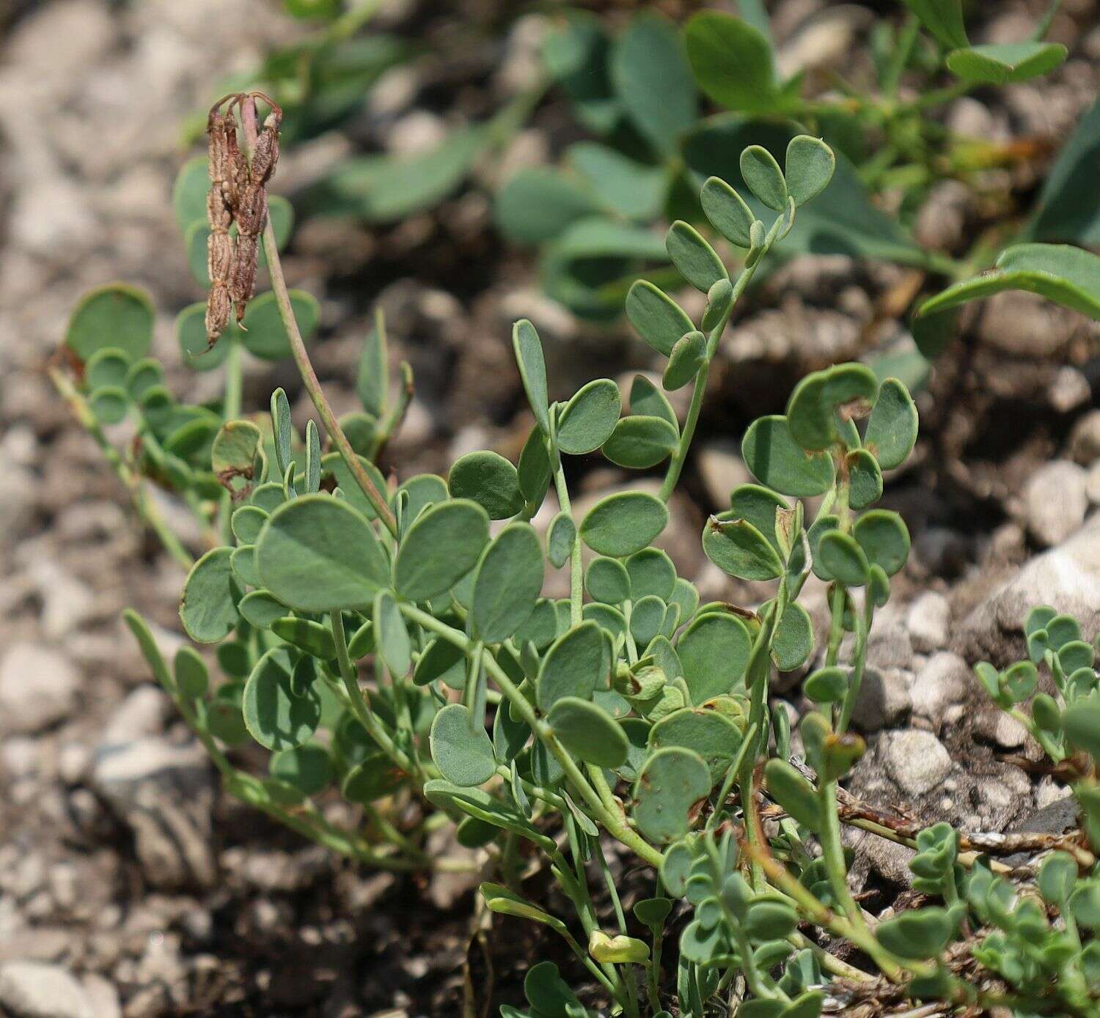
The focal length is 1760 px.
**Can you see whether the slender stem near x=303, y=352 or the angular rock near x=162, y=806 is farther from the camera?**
the angular rock

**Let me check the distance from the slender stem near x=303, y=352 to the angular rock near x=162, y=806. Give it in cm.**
roughly 8 cm

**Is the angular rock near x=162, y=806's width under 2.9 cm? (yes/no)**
yes

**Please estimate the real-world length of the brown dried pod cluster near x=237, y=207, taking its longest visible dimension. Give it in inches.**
roughly 1 in

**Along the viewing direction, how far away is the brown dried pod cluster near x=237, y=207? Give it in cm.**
roughly 16 cm

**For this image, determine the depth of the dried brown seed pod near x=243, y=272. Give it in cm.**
roughly 16 cm

